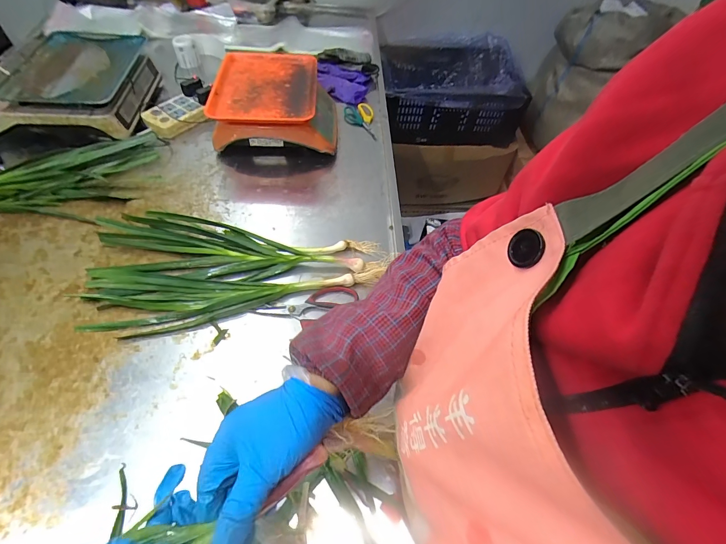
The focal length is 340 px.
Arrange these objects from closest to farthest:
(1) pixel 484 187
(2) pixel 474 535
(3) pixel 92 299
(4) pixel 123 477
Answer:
(2) pixel 474 535, (4) pixel 123 477, (3) pixel 92 299, (1) pixel 484 187

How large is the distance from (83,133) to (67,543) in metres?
0.819

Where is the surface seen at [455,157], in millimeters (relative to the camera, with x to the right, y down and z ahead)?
(409, -508, 1518)

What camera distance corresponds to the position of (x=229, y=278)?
0.639 metres

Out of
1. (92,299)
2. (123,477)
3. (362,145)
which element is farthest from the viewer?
(362,145)

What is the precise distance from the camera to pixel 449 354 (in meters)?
0.246

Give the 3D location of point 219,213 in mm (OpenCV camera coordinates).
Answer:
(-305, -124, 729)

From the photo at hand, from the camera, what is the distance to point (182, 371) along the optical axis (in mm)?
537

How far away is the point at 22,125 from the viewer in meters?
0.756

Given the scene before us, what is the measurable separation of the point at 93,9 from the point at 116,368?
1.332 m

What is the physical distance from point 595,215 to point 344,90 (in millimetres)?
987

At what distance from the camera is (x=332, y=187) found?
790mm

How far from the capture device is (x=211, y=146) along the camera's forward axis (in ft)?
2.802

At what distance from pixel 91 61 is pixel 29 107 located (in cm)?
22.4

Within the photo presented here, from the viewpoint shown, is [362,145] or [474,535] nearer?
[474,535]

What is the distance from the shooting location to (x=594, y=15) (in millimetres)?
1218

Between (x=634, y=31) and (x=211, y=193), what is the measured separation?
4.730 ft

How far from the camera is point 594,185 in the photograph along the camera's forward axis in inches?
7.66

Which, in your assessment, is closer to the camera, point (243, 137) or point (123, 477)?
point (123, 477)

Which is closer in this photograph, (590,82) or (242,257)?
(242,257)

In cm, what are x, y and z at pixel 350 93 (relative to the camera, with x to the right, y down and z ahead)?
(-3.6, -52.7, 101.3)

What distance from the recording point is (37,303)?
588 millimetres

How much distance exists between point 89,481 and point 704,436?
620 millimetres
